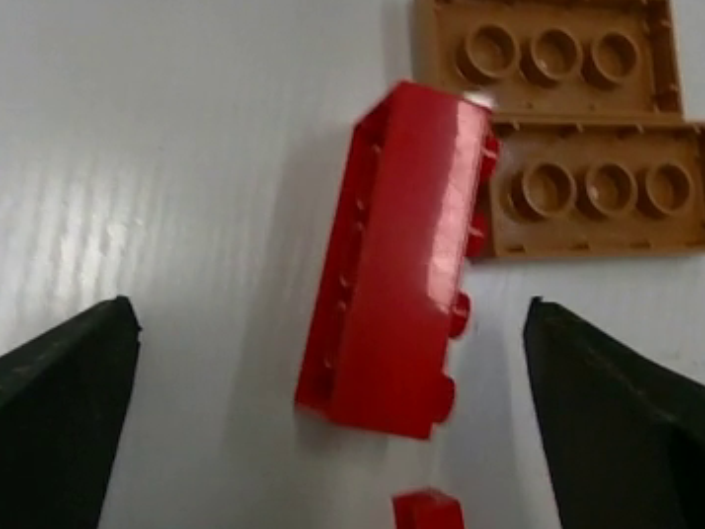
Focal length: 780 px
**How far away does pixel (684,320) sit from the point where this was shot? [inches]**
7.4 in

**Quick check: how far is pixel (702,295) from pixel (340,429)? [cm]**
9.7 cm

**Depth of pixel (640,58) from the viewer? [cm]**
17.9 cm

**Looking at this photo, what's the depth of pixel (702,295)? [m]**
0.190 m

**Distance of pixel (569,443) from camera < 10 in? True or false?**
true

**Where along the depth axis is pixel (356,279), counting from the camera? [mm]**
137 mm

